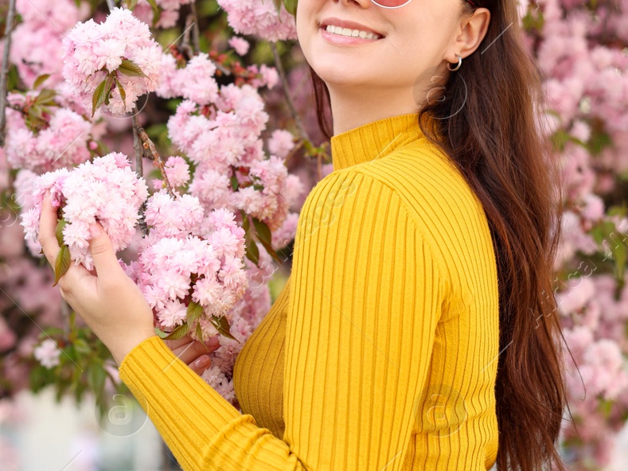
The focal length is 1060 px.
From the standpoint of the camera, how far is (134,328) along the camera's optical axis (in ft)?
4.13

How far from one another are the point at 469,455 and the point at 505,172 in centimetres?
39

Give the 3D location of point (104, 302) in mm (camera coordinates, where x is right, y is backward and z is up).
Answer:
(-252, -1263, -81)

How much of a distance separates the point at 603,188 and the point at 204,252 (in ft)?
6.69

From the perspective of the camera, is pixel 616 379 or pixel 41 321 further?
pixel 41 321

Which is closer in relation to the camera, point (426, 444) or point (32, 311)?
point (426, 444)

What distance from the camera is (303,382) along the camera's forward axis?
3.86 feet

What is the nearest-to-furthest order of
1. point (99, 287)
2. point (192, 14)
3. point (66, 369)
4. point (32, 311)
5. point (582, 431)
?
point (99, 287) < point (192, 14) < point (66, 369) < point (582, 431) < point (32, 311)

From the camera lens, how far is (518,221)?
1435 mm

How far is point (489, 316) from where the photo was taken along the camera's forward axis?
1304mm

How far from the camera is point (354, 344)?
1162 millimetres

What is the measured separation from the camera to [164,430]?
121 cm

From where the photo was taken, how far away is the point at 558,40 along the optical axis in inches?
108

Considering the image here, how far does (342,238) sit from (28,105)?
2.85 feet

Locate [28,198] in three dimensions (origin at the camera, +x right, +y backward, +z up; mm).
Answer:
(-419, -1538, 54)

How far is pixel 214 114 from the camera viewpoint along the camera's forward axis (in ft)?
5.74

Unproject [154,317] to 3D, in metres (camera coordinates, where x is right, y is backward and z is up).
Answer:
(-0.20, -1.31, -0.10)

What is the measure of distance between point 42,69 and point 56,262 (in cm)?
110

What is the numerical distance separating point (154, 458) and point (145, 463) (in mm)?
876

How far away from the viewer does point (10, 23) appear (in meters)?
1.71

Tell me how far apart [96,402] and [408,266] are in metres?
1.80

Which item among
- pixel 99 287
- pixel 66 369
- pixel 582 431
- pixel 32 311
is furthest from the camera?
pixel 32 311

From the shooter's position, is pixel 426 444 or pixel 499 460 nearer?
pixel 426 444
